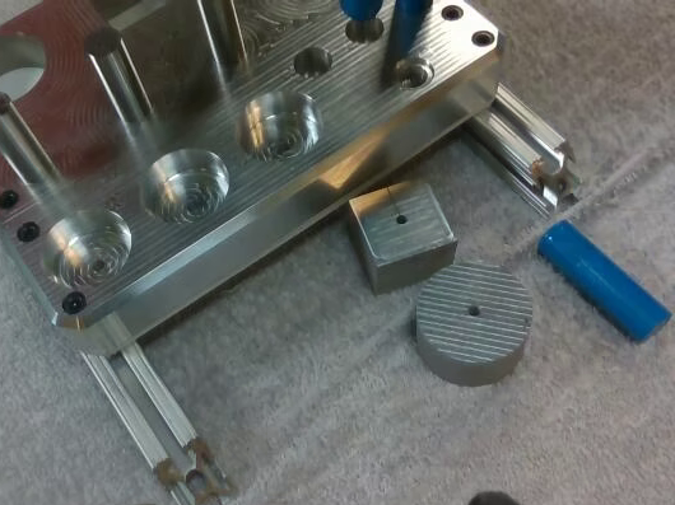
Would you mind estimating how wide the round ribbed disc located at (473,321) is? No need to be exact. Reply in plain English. The round ribbed disc located at (473,321) is approximately 5 cm in width.
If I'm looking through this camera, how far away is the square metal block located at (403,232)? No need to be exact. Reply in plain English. The square metal block located at (403,232) appears at a camera distance of 36 cm.
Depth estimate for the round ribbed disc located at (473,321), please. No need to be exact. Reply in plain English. Relative to the camera, the round ribbed disc located at (473,321) sits at a depth of 33 cm.
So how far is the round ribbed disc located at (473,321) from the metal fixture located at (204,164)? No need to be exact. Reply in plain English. The round ribbed disc located at (473,321) and the metal fixture located at (204,164) are 14 cm apart.
